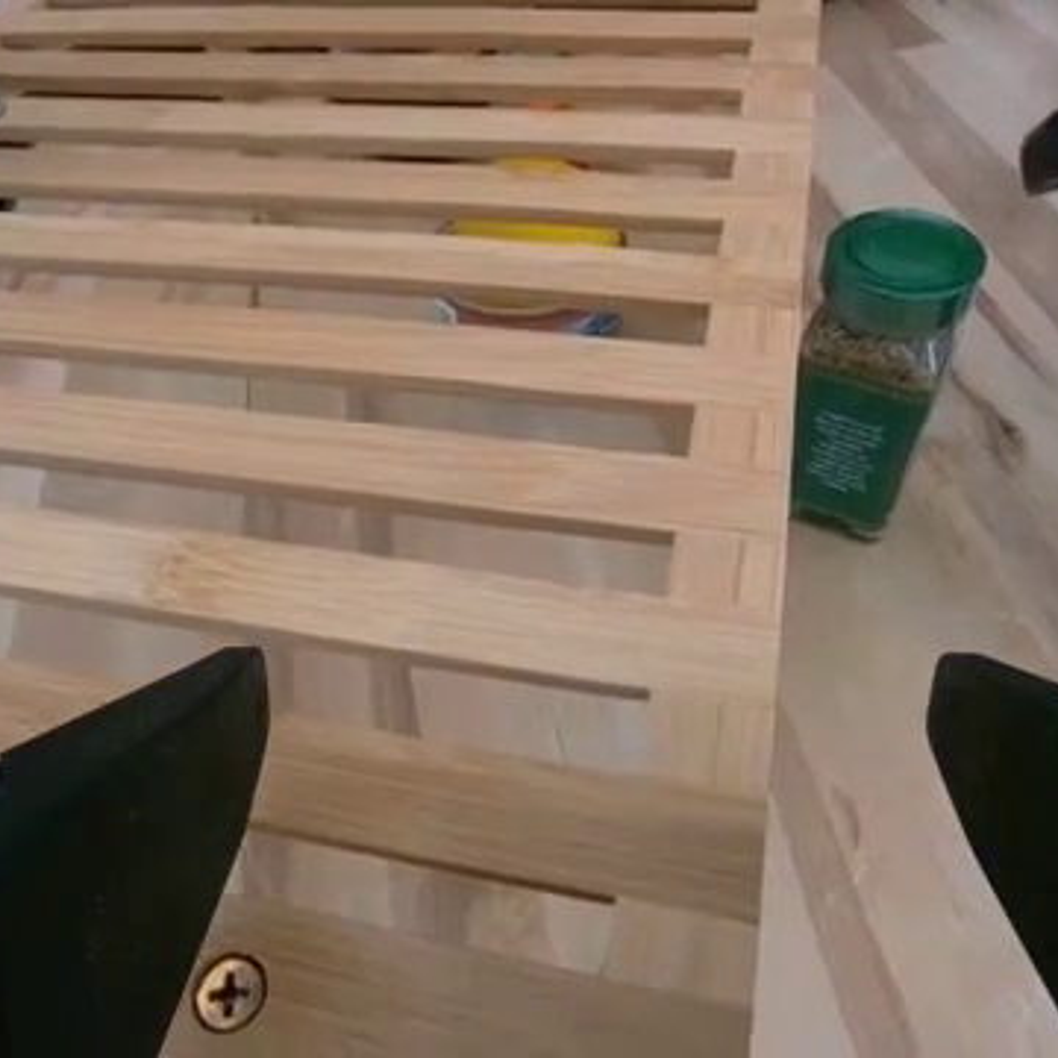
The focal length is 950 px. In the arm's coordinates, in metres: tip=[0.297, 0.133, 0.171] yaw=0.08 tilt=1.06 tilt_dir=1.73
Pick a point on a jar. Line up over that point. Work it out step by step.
Jar: at (903, 263)
Where the gripper would land: (582, 742)
Error right in the picture ≈ 0.099 m
Error up in the picture ≈ 0.182 m
Picture right, in the arm's axes = (cos(yaw), sin(yaw)) = (cos(0.08), sin(0.08)) = (0.997, 0.080)
Picture up, in the arm's axes = (-sin(yaw), cos(yaw)) = (-0.080, 0.997)
Move = error right * picture right + error up * picture up = 0.099 * (0.997, 0.080) + 0.182 * (-0.080, 0.997) = (0.084, 0.189) m
Target = tip + move = (0.297, 0.133) + (0.084, 0.189) = (0.381, 0.322) m
Length of the move = sqrt(0.084^2 + 0.189^2) = 0.207 m
Lined up to begin with (within 0.02 m)? 0.207 >= 0.02, so no
